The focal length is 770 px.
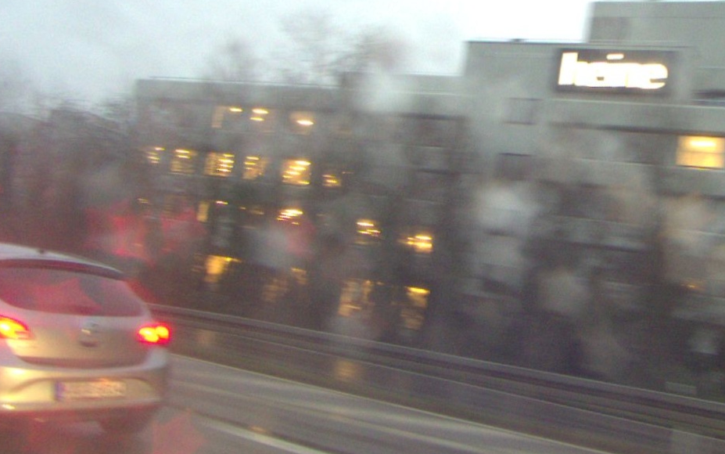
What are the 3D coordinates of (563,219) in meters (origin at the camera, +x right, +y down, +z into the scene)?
(10.20, -0.44, 38.41)

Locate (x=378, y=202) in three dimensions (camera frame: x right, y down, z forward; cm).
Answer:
(79, -105, 3512)

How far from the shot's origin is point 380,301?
117 feet

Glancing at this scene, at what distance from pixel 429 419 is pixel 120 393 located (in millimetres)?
5180

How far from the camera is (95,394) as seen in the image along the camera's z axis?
529cm

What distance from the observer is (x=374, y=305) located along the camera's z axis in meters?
35.9

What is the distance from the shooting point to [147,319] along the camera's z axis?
5.62 metres

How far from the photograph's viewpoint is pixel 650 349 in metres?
27.2

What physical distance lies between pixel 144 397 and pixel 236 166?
113 ft

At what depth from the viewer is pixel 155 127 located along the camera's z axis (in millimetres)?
45605

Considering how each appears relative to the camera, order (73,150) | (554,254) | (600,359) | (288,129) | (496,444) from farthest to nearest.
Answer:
(288,129) > (73,150) > (554,254) > (600,359) > (496,444)

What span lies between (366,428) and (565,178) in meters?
25.3

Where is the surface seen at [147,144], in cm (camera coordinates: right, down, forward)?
(-1103, -403, 4427)

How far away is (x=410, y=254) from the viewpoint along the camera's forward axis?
3329 centimetres

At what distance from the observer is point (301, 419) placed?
8724mm

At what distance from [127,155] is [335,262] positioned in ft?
63.9

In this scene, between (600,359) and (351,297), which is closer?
(600,359)

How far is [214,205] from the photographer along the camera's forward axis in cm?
4247

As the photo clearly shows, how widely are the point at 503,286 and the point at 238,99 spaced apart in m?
19.0

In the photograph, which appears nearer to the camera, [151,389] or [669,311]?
[151,389]

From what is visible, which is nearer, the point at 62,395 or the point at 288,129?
the point at 62,395

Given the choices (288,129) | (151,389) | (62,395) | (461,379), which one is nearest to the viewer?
(62,395)

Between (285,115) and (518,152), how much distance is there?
14.6 metres
